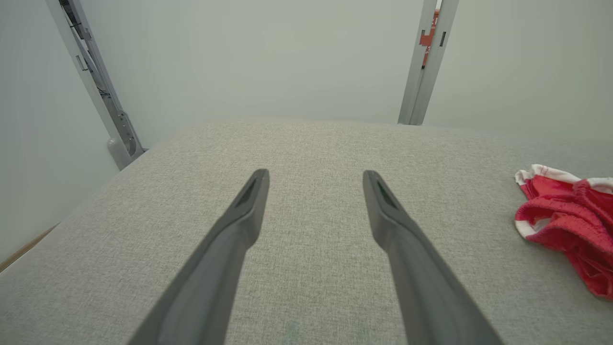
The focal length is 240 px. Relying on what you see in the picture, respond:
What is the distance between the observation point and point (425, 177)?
0.287 meters

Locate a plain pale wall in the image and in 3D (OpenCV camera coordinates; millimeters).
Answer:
[264, 57], at (-124, -313, 677)

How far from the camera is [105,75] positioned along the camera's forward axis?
76.5 cm

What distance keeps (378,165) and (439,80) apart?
0.501 metres

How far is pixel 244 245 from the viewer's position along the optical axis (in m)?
0.078

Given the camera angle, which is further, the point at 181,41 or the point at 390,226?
the point at 181,41

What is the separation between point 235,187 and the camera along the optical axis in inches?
11.02

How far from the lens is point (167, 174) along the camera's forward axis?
1.030 feet

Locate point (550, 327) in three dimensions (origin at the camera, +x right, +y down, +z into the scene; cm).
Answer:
(17.7, 11.9, 15.6)

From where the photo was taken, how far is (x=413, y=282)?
65 millimetres

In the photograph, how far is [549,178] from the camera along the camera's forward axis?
0.827 feet

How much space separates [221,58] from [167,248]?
2.083ft

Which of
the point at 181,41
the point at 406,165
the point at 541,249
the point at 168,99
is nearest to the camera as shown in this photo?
the point at 541,249

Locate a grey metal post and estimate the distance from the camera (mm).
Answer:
(429, 63), 631 mm

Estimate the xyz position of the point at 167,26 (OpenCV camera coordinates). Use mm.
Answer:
(-403, -400, 660)

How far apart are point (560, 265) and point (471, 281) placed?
0.087 meters

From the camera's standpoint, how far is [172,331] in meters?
0.048

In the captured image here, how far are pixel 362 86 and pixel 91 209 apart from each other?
659 mm

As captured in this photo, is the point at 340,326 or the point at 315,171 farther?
the point at 315,171
